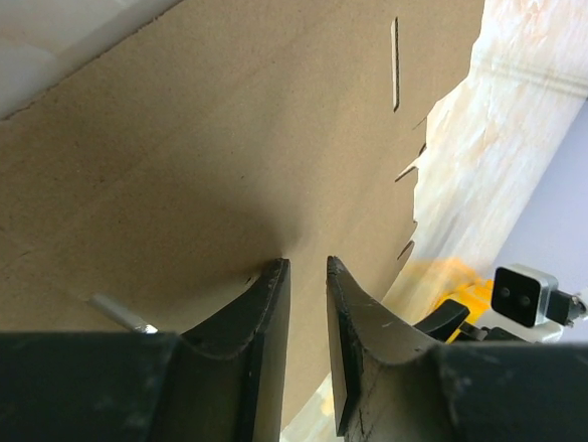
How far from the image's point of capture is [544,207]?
780mm

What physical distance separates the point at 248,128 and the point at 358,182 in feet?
0.249

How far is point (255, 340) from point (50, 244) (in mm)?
46

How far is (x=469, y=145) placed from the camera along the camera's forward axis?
273 millimetres

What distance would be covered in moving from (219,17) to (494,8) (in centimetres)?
17.4

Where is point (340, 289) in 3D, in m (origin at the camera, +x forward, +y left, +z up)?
(0.108, -0.013, -0.019)

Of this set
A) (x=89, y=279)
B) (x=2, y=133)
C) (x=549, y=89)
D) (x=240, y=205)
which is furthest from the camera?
(x=549, y=89)

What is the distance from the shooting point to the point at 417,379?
35 mm

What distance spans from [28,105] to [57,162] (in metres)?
0.011

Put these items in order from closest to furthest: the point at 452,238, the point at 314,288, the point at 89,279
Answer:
the point at 89,279 < the point at 314,288 < the point at 452,238

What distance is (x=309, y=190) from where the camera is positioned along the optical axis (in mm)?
143

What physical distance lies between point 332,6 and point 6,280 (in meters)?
0.102

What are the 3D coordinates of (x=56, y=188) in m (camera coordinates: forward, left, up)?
(0.076, 0.046, 0.006)

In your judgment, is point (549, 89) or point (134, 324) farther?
point (549, 89)

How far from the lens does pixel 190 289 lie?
4.68 inches

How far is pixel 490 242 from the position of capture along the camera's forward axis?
0.594 meters

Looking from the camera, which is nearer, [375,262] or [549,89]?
[375,262]

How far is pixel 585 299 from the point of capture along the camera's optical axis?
0.291 meters

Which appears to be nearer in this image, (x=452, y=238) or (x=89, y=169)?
(x=89, y=169)

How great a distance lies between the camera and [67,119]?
72 mm

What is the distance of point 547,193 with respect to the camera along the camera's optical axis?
778mm

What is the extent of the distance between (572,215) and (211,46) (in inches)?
34.49

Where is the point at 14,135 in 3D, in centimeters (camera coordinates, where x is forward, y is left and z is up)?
(6.7, 4.8, 1.5)
